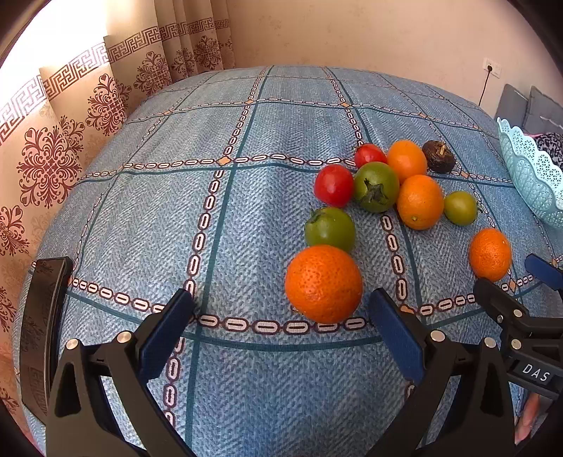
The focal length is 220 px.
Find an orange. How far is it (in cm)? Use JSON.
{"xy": [323, 278], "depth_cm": 8.5}
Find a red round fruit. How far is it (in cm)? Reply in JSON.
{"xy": [333, 187], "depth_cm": 13.1}
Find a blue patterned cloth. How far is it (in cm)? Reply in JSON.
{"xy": [198, 197], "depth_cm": 15.5}
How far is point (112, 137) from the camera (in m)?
0.235
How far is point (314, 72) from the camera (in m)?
0.348
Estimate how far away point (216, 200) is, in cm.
15.2
